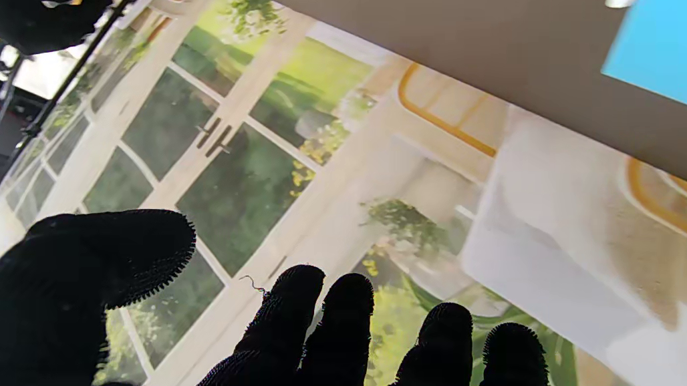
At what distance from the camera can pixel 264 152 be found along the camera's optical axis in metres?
0.585

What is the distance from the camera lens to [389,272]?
44.4 cm

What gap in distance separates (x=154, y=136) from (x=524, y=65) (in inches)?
25.82

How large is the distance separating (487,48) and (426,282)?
0.861 ft

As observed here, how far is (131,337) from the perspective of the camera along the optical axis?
1.826 ft

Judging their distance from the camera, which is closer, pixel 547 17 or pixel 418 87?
pixel 547 17

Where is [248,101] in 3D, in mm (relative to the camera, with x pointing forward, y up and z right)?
(641, 163, -172)

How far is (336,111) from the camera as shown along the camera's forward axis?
1.837ft

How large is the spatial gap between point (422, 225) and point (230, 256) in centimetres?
28.4

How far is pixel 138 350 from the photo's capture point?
1.777 ft

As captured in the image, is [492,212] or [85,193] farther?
[85,193]

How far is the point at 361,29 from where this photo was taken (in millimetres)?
574

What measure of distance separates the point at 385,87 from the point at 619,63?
0.347m

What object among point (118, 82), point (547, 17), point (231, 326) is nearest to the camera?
point (547, 17)

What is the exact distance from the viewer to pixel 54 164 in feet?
2.748

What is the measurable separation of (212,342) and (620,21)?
54.0 cm

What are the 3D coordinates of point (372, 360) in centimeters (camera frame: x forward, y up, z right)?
(41.4, -18.7, 3.1)

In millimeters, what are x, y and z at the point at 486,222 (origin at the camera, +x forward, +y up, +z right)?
(434, -34, 160)

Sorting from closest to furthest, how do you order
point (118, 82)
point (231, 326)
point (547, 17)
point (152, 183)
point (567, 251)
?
point (547, 17) → point (567, 251) → point (231, 326) → point (152, 183) → point (118, 82)

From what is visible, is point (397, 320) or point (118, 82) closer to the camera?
point (397, 320)

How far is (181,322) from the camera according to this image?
1.731 ft

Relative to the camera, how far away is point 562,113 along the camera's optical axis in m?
0.433

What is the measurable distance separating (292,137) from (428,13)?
26.0cm
